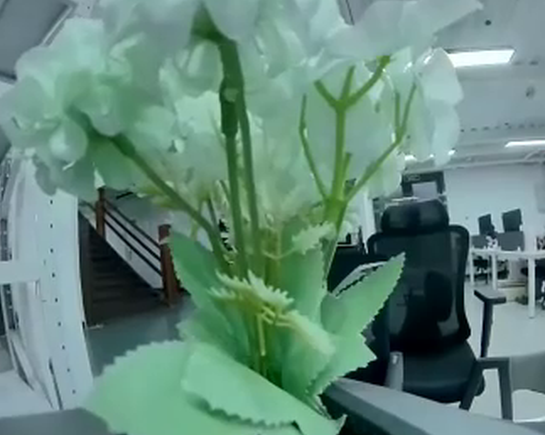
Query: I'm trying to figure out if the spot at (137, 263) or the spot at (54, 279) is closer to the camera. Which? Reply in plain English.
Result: Measured from the camera, the closer of the spot at (137, 263) and the spot at (54, 279) is the spot at (54, 279).
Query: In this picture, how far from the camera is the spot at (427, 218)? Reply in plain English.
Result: Measured from the camera, the spot at (427, 218) is 1173 millimeters away.
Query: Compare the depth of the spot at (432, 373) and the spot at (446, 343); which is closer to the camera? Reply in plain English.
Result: Of the spot at (432, 373) and the spot at (446, 343), the lower depth value goes to the spot at (432, 373).
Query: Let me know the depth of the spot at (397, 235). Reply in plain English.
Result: The distance between the lens and the spot at (397, 235) is 1237 millimeters.
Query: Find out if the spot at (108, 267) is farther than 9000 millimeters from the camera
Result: no
